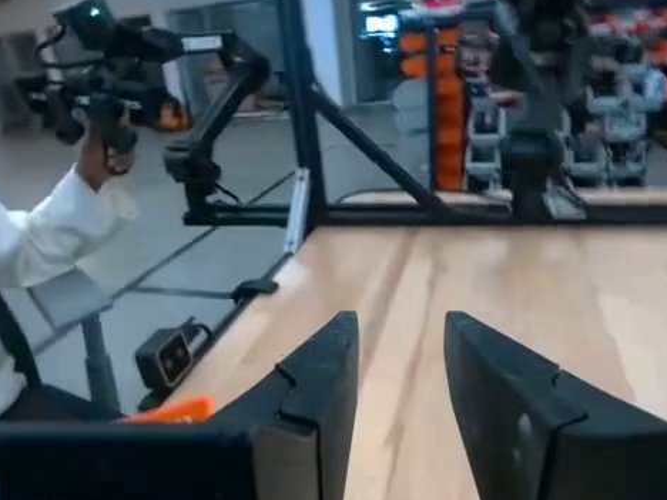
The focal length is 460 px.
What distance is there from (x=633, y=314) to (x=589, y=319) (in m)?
0.048

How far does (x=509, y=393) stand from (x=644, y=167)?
2341mm

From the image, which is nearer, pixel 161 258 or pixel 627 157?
pixel 627 157

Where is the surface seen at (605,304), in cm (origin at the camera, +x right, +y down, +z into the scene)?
(30.0, 6.0, 49.4)

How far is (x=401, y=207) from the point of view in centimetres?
79.9

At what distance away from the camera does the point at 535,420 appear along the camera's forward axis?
0.062m

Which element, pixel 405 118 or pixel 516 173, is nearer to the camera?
pixel 516 173

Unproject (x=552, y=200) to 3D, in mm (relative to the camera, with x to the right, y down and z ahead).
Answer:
(343, -78, 707)

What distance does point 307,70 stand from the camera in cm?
72.7

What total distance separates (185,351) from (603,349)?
408 mm

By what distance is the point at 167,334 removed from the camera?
1.484 ft

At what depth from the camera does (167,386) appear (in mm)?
443

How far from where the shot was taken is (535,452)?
6.3 centimetres

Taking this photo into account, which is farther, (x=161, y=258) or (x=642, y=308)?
(x=161, y=258)

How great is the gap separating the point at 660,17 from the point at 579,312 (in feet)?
6.435

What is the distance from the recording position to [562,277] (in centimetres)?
56.0

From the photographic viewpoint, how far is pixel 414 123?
2669mm

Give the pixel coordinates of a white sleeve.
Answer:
[27, 248]
